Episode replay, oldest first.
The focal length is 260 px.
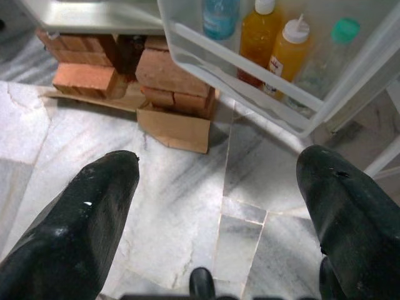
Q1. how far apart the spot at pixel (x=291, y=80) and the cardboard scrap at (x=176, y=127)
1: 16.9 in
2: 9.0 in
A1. 1: 16.9 in

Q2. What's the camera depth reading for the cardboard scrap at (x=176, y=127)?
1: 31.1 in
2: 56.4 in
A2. 1: 31.1 in

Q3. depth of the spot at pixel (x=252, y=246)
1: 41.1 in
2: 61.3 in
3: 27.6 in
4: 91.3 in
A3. 3: 27.6 in

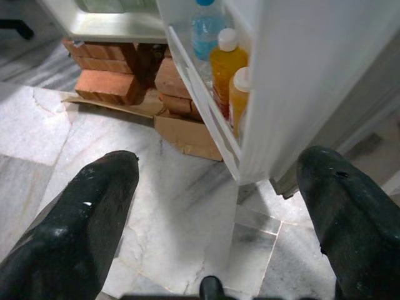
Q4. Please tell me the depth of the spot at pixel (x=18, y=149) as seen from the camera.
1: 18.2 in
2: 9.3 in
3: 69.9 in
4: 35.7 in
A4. 4: 35.7 in

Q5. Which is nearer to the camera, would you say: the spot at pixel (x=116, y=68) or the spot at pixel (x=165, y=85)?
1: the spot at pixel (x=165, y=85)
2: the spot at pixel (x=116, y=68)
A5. 1: the spot at pixel (x=165, y=85)

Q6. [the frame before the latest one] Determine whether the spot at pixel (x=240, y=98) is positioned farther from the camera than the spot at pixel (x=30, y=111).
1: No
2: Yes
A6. 1: No

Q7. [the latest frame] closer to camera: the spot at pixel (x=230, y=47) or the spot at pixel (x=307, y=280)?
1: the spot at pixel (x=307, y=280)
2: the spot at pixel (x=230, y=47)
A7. 2: the spot at pixel (x=230, y=47)

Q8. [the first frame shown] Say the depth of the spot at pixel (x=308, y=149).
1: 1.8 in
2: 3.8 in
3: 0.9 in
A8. 2: 3.8 in

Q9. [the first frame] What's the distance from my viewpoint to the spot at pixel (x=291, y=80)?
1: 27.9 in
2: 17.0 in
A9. 2: 17.0 in

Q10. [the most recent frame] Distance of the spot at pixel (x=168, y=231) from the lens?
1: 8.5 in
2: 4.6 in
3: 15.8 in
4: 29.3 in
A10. 4: 29.3 in

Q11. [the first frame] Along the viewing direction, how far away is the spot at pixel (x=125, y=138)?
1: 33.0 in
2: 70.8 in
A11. 1: 33.0 in

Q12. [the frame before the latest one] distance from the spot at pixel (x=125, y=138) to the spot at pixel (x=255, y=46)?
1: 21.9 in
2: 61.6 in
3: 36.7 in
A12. 1: 21.9 in

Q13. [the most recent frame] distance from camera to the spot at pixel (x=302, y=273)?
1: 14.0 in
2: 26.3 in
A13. 2: 26.3 in

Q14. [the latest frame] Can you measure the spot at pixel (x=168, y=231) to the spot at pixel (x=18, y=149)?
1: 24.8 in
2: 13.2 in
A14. 1: 24.8 in

